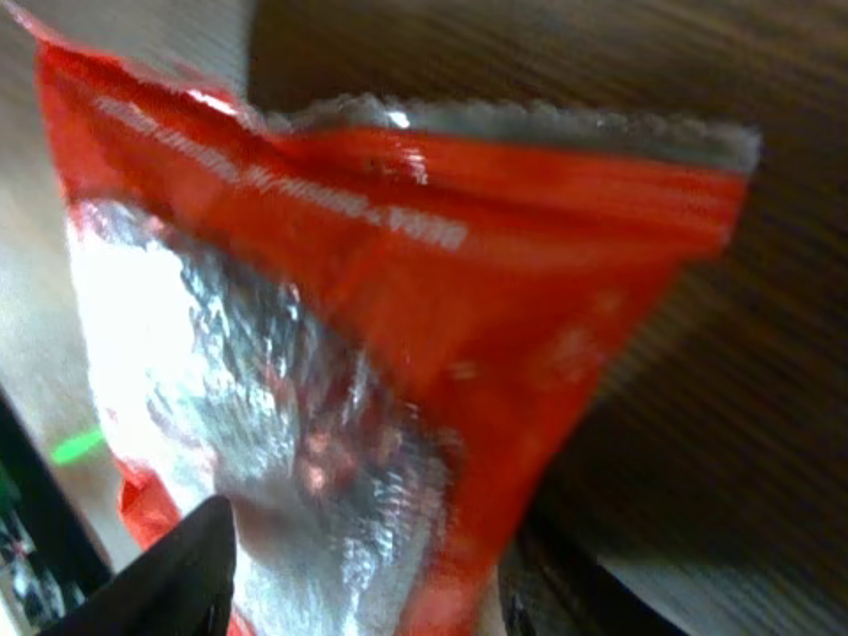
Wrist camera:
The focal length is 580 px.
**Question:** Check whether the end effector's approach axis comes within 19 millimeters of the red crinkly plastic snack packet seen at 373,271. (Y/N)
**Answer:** N

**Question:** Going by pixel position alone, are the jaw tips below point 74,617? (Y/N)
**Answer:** N

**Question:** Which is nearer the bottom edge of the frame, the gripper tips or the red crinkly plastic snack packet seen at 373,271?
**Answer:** the gripper tips

